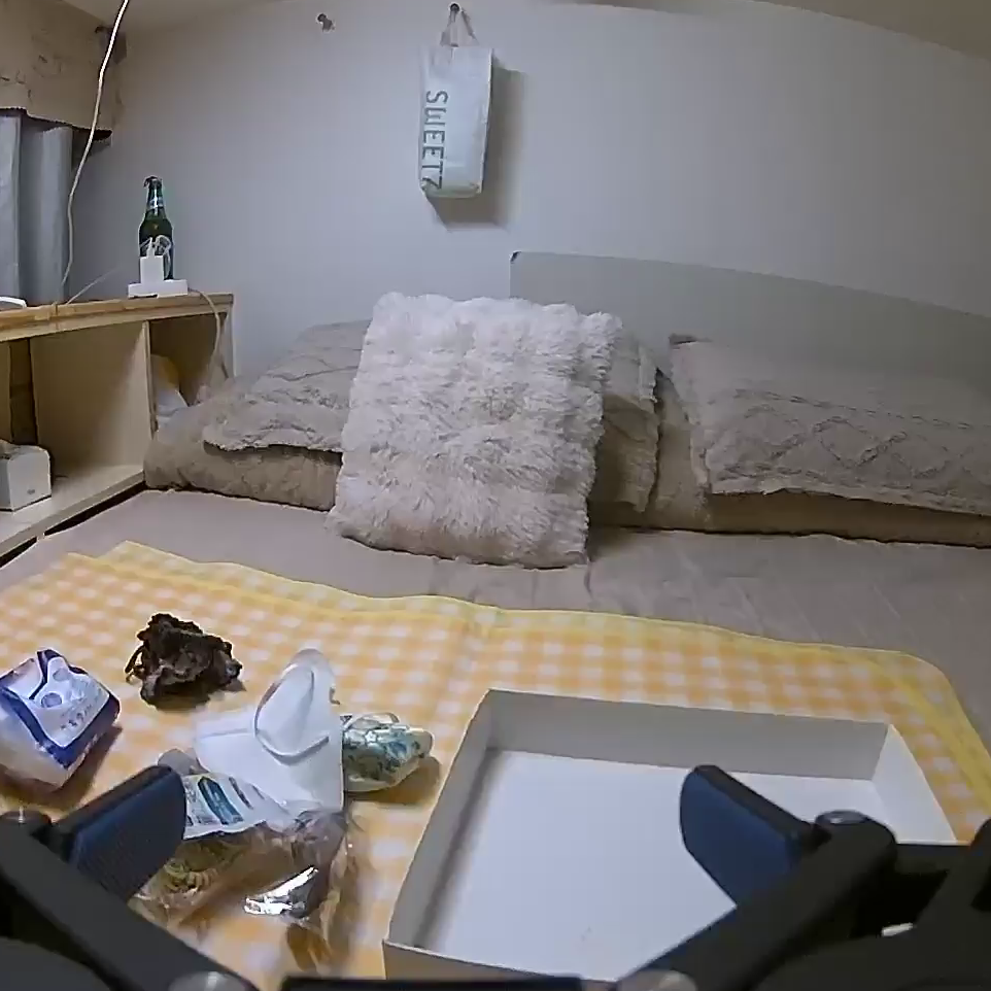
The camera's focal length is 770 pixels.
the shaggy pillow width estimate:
13.5 in.
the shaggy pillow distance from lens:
38.1 in.
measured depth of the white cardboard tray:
17.7 in.
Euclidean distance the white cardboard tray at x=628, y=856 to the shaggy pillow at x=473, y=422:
25.3 in.
